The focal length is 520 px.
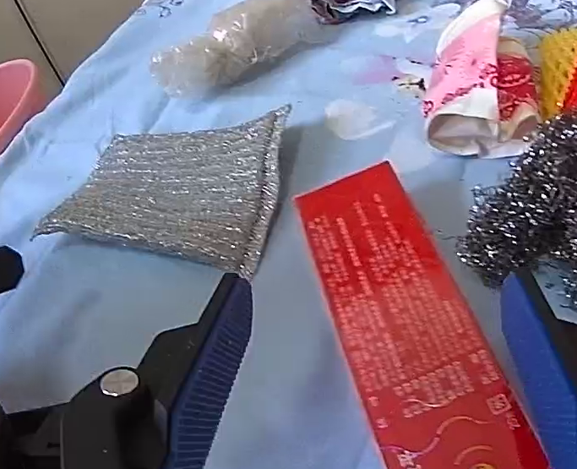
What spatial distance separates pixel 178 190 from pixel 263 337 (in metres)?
0.089

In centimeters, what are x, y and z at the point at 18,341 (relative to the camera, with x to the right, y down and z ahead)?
(-13.7, 5.8, 23.4)

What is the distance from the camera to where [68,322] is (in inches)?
9.15

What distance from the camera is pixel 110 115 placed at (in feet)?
1.109

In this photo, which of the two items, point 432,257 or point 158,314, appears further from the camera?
point 158,314

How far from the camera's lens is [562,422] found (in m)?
0.074

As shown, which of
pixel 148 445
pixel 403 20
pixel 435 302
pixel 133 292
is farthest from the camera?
pixel 403 20

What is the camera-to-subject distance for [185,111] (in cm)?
30.9

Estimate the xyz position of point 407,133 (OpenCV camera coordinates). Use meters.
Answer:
(0.056, -0.047, 0.239)

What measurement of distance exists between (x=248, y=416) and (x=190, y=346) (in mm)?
95

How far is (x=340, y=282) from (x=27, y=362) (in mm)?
161

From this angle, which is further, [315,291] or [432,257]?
[315,291]

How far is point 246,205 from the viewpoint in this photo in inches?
9.03

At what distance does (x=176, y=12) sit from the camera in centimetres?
39.2

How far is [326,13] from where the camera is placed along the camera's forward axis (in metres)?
0.305

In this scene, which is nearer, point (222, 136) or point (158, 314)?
point (158, 314)

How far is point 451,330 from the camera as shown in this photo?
0.485 ft

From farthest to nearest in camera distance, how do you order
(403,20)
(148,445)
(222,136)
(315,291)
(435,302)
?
(403,20)
(222,136)
(315,291)
(435,302)
(148,445)

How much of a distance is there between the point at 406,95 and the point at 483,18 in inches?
2.31

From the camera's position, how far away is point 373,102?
0.853 ft

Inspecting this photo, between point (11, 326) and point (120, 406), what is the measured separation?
205 mm

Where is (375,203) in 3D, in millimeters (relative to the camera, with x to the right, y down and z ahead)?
(32, -11, 189)

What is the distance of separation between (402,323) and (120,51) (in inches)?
13.06
